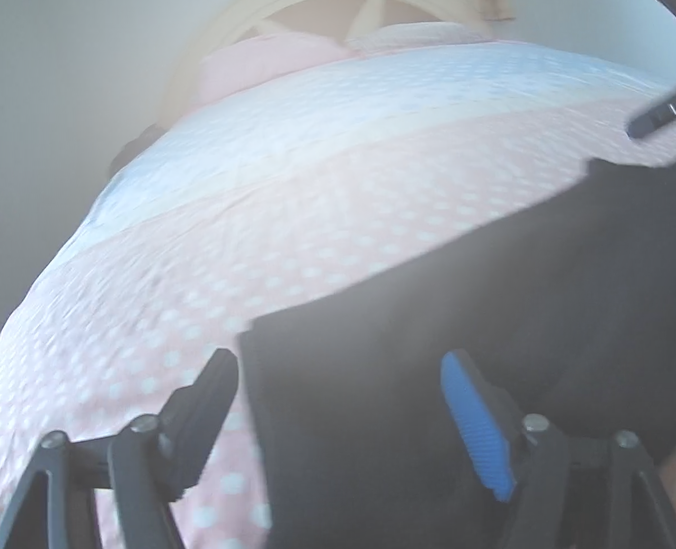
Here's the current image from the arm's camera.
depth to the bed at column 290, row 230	25.2 cm.
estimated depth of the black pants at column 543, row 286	13.1 cm.
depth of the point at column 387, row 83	66.1 cm.
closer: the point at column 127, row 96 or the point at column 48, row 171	The point at column 48, row 171.
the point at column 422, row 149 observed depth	31.4 cm.
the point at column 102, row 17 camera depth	112.1 cm.
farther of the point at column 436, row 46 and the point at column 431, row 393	The point at column 436, row 46.
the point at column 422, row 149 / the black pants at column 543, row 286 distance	22.3 cm.
